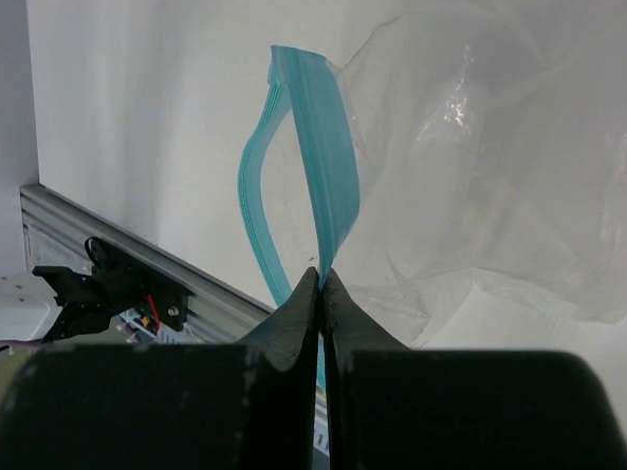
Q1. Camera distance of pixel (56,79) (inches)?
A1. about 23.3 in

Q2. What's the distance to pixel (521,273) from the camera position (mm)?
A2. about 340 mm

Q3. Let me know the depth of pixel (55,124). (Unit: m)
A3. about 0.621 m

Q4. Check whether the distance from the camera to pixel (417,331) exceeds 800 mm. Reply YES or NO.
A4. NO

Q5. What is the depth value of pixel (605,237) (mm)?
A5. about 305 mm

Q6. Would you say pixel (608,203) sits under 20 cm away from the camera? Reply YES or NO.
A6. NO

